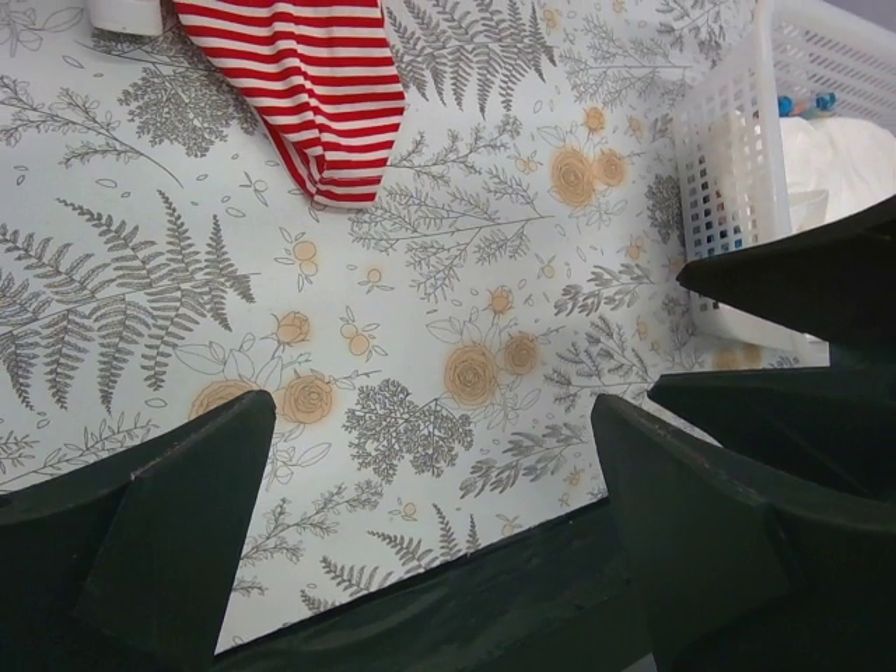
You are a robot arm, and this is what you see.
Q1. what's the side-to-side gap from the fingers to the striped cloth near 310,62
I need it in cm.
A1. 6.7 cm to the left, more or less.

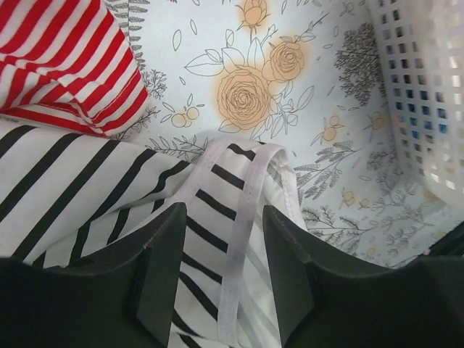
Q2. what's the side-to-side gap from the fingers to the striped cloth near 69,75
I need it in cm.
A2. 7.8 cm to the left, more or less.

